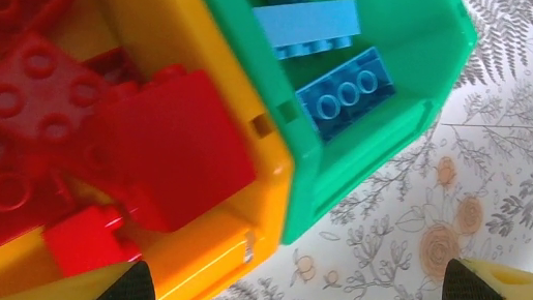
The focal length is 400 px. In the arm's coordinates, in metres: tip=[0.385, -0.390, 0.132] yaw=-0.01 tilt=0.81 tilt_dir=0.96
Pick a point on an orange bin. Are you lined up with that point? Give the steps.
Orange bin: at (214, 245)
Where the gripper would land if it went straight down: (206, 253)
Gap right in the picture ≈ 0.003 m
Gap up in the picture ≈ 0.003 m
Picture right, in the arm's axes = (cos(yaw), sin(yaw)) = (cos(-0.01), sin(-0.01)) = (1.000, -0.010)
Picture up, in the arm's axes = (-sin(yaw), cos(yaw)) = (0.010, 1.000)
Move = gap right · picture right + gap up · picture up = 0.003 · (1.000, -0.010) + 0.003 · (0.010, 1.000) = (0.003, 0.003) m
Target = tip + move = (0.385, -0.390) + (0.003, 0.003) = (0.388, -0.387) m
Distance to move = √(0.003² + 0.003²) = 0.004 m
Lined up (within 0.02 m)? 0.004 < 0.02, so yes
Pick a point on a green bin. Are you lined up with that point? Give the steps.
Green bin: at (354, 179)
Where the gripper would land if it went straight down: (206, 253)
Gap right in the picture ≈ 0.079 m
Gap up in the picture ≈ 0.031 m
Picture right, in the arm's axes = (cos(yaw), sin(yaw)) = (cos(-0.01), sin(-0.01)) = (1.000, -0.010)
Picture up, in the arm's axes = (-sin(yaw), cos(yaw)) = (0.010, 1.000)
Move = gap right · picture right + gap up · picture up = 0.079 · (1.000, -0.010) + 0.031 · (0.010, 1.000) = (0.079, 0.030) m
Target = tip + move = (0.385, -0.390) + (0.079, 0.030) = (0.464, -0.360) m
Distance to move = √(0.079² + 0.030²) = 0.085 m
Lined up (within 0.02 m)? 0.085 ≥ 0.02, so no
